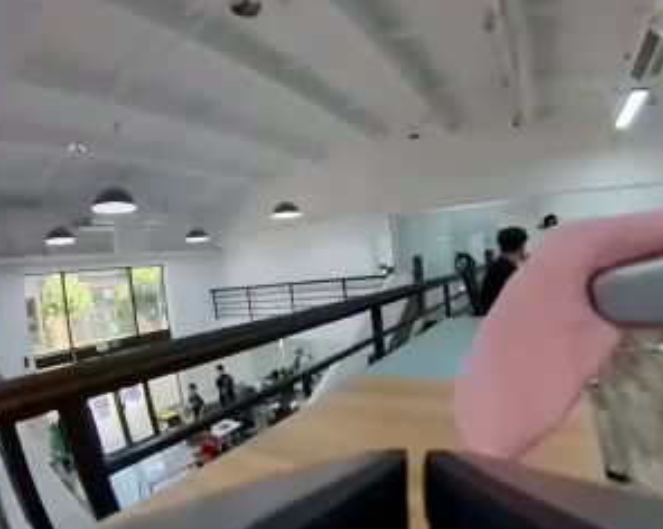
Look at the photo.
Pixel (135, 418) is at a depth of 6.29 meters.
In camera coordinates, pixel (267, 355) has a depth of 7.47 meters.
The estimated depth of pixel (231, 238) from the camera is 8.12 meters.
